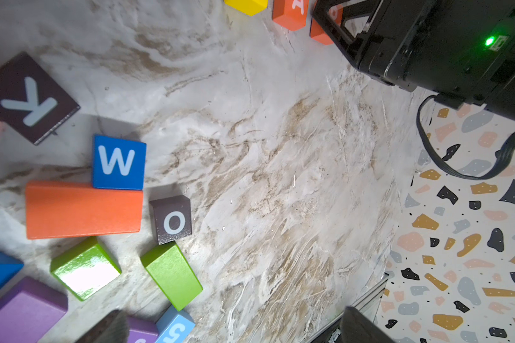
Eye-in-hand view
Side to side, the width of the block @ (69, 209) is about 1.2 inches.
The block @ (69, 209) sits 5.0 inches from the camera.
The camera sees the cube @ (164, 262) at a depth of 6.8 inches.
